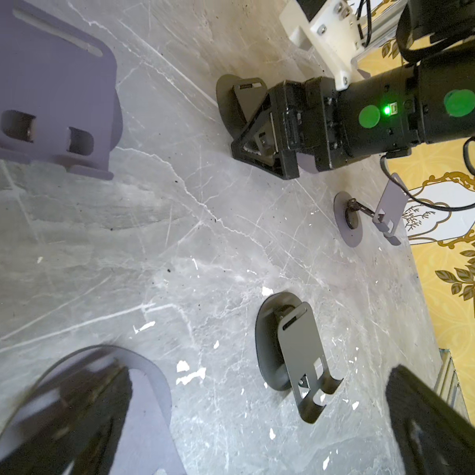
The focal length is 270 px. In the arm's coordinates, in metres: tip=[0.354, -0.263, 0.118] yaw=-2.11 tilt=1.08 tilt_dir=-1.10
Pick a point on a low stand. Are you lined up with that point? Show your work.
Low stand: at (293, 367)
Spot straight below the gripper: (136, 364)
Error right in the image ≈ 0.132 m
Error up in the image ≈ -0.008 m
Image right, in the arm's axes = (cos(yaw), sin(yaw)) = (cos(-2.11), sin(-2.11)) = (-0.513, -0.858)
Image up, in the arm's axes = (-sin(yaw), cos(yaw)) = (0.858, -0.513)
Move = error right × image right + error up × image up = 0.132 × (-0.513, -0.858) + (-0.008) × (0.858, -0.513) = (-0.075, -0.109) m
New position = tip + move = (0.354, -0.263) + (-0.075, -0.109) = (0.279, -0.372) m
Length of the move = √((-0.075)² + (-0.109)²) = 0.132 m
Lined up (within 0.02 m)? 0.132 ≥ 0.02, so no
